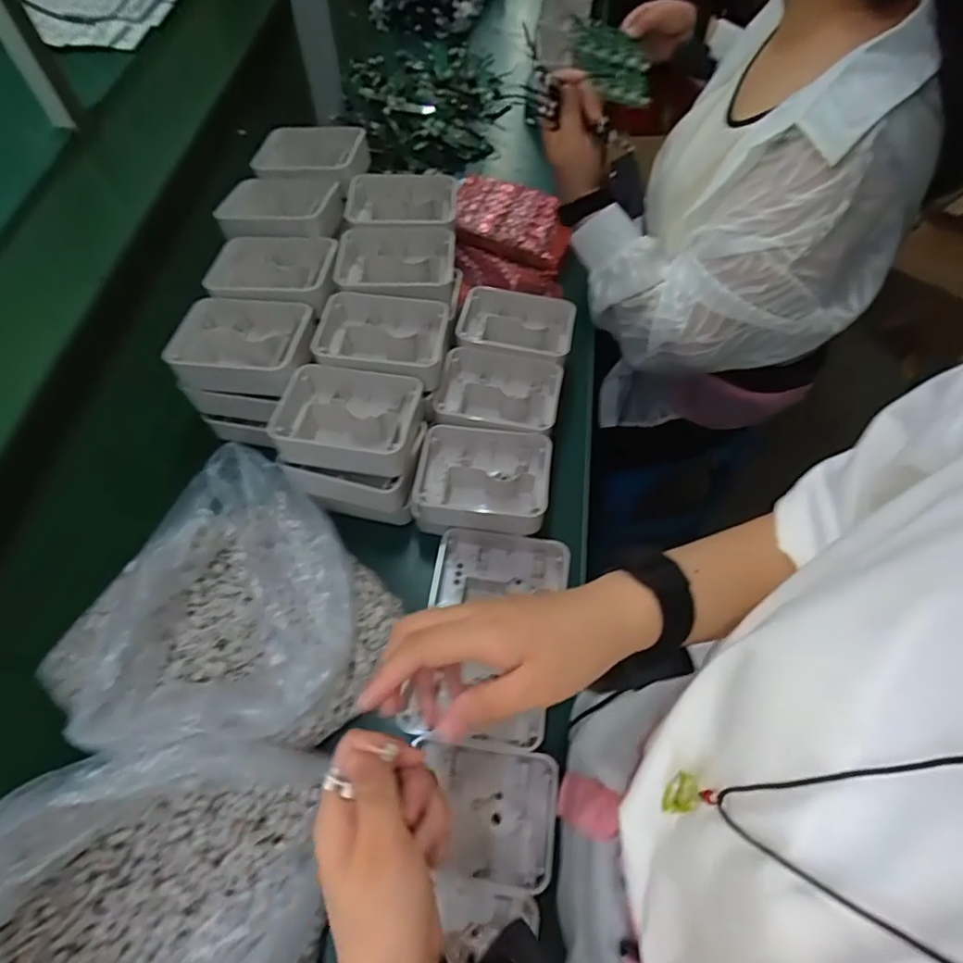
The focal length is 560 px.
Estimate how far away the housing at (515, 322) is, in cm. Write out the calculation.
Opposite edges: (458, 316), (573, 334)
Physical size ≈ 13.8 cm
Size in the image = √((573 − 458)² + (334 − 316)²) = 116 px
Depth = focal length × physical size / size in the image = 560 × 13.8 / 116 = 66.6 cm
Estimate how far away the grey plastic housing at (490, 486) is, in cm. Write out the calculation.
Opposite edges: (413, 482), (550, 482)
Physical size ≈ 13.9 cm
Size in the image = 550 − 413 = 137 px
Depth = focal length × physical size / size in the image = 560 × 13.9 / 137 = 56.8 cm
